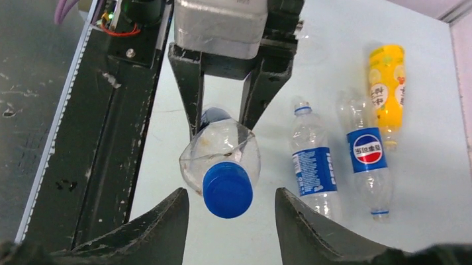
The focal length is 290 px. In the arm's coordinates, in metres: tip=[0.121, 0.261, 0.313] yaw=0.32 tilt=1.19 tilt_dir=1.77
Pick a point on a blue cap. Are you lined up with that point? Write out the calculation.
Blue cap: at (226, 183)
Going straight down, the gripper lands at: (223, 197)
Gap right in the picture: about 0.001 m
Gap up in the picture: about 0.007 m
Picture right, in the arm's axes = (cos(yaw), sin(yaw)) = (cos(0.32), sin(0.32)) = (0.949, 0.315)
Picture up, in the arm's axes = (-sin(yaw), cos(yaw)) = (-0.315, 0.949)
Move = gap right * picture right + gap up * picture up = 0.001 * (0.949, 0.315) + 0.007 * (-0.315, 0.949) = (-0.001, 0.007) m
Goal = tip + move = (0.121, 0.261) + (-0.001, 0.007) = (0.120, 0.268) m
Distance to move = sqrt((-0.001)^2 + 0.007^2) = 0.007 m
Lined up (within 0.02 m)? 0.007 < 0.02, so yes
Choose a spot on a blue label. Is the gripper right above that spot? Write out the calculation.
Blue label: at (312, 160)
Going straight down, the gripper lands at: (223, 197)
Gap right in the picture: about 0.213 m
Gap up in the picture: about 0.105 m
Picture right, in the arm's axes = (cos(yaw), sin(yaw)) = (cos(0.32), sin(0.32)) = (0.949, 0.315)
Picture up, in the arm's axes = (-sin(yaw), cos(yaw)) = (-0.315, 0.949)
Move = gap right * picture right + gap up * picture up = 0.213 * (0.949, 0.315) + 0.105 * (-0.315, 0.949) = (0.169, 0.167) m
Goal = tip + move = (0.121, 0.261) + (0.169, 0.167) = (0.290, 0.428) m
Distance to move = sqrt(0.169^2 + 0.167^2) = 0.238 m
Lined up (within 0.02 m)? 0.238 >= 0.02, so no
